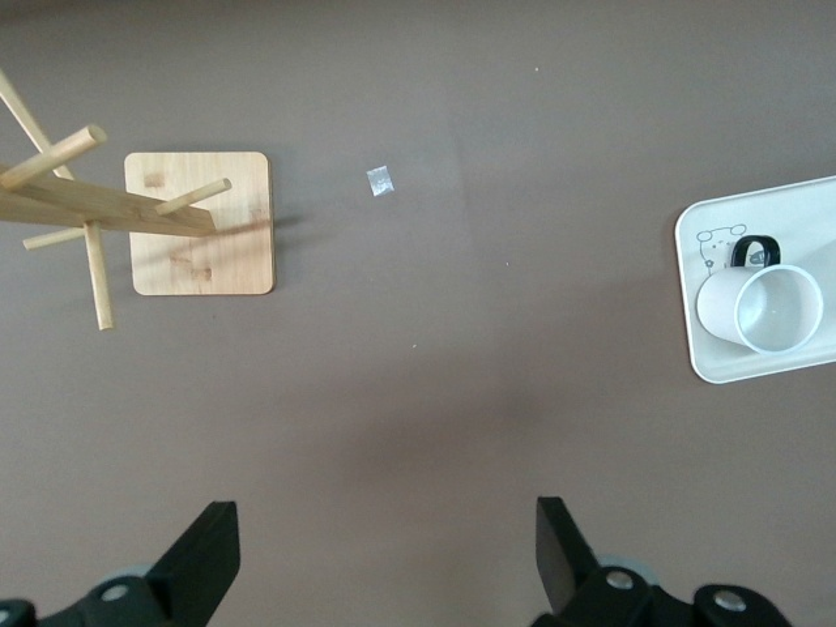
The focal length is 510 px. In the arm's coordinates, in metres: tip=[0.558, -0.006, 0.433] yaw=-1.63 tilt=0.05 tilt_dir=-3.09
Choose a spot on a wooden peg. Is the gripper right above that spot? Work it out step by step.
Wooden peg: at (210, 190)
Spot straight below the gripper: (411, 320)
Error right in the picture ≈ -0.162 m
Error up in the picture ≈ 0.137 m
Picture right, in the arm's axes = (cos(yaw), sin(yaw)) = (cos(-1.63), sin(-1.63)) = (-0.059, -0.998)
Picture up, in the arm's axes = (-sin(yaw), cos(yaw)) = (0.998, -0.059)
Move = error right * picture right + error up * picture up = -0.162 * (-0.059, -0.998) + 0.137 * (0.998, -0.059) = (0.146, 0.154) m
Goal = tip + move = (0.558, -0.006) + (0.146, 0.154) = (0.704, 0.148) m
Length of the move = sqrt(0.146^2 + 0.154^2) = 0.212 m
Lined up (within 0.02 m)? 0.212 >= 0.02, so no
